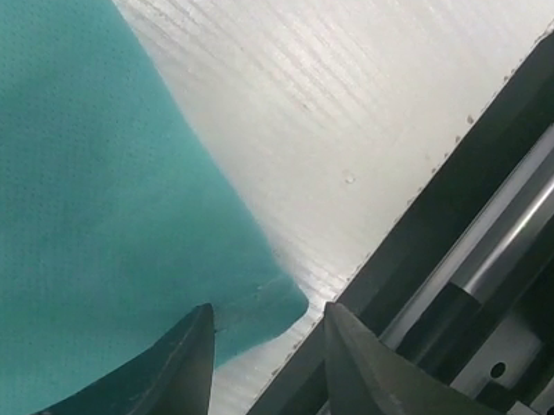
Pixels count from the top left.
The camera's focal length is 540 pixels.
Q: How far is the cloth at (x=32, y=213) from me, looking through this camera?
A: 127 mm
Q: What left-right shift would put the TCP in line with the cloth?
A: left: 56 mm
